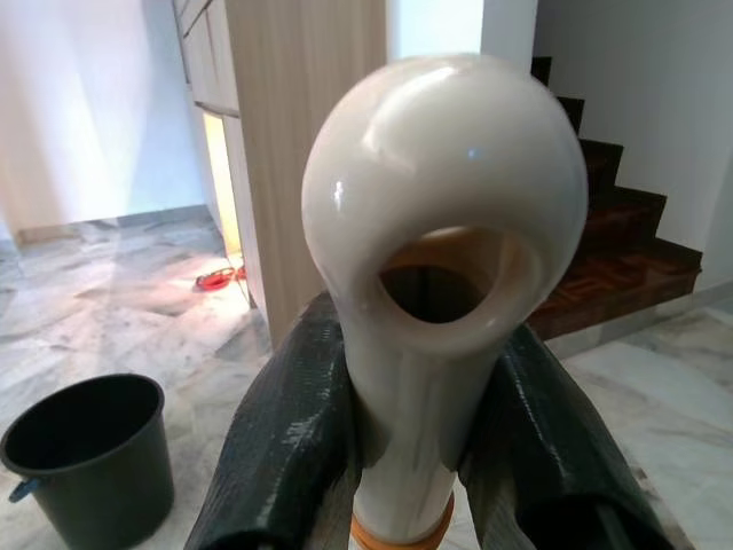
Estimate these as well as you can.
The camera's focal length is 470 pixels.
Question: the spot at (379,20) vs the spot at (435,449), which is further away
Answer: the spot at (379,20)

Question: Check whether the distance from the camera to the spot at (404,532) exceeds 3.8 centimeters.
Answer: yes

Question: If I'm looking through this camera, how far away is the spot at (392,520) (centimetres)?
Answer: 9.0 centimeters

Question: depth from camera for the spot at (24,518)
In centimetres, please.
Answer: 103.1 centimeters

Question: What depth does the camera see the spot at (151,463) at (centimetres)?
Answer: 92.4 centimeters

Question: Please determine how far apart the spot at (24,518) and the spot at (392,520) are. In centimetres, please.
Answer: 130.9 centimeters

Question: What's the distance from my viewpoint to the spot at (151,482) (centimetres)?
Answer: 92.9 centimeters

